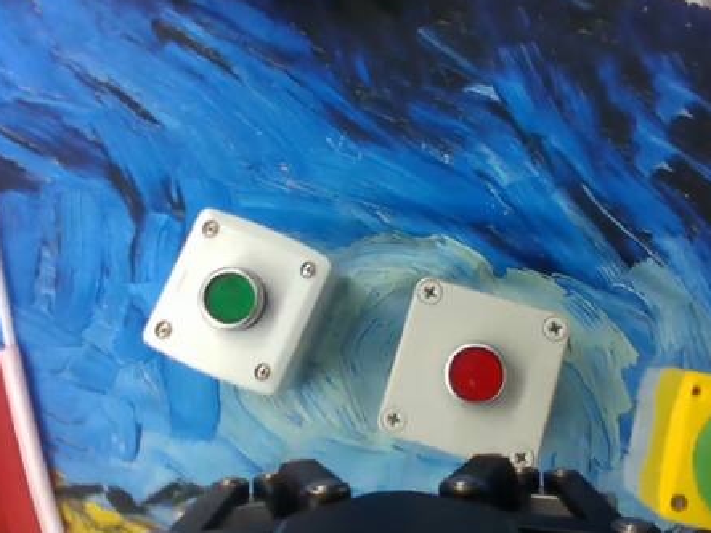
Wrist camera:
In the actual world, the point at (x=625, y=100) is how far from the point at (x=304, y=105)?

0.189 m.

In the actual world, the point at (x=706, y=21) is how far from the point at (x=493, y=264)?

0.192 m.

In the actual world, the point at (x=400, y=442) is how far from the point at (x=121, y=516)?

0.161 m.

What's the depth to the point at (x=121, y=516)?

0.418 m.

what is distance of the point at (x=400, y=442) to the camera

0.408 m.

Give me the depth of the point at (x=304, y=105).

0.433 m.

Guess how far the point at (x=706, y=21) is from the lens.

0.417 m.

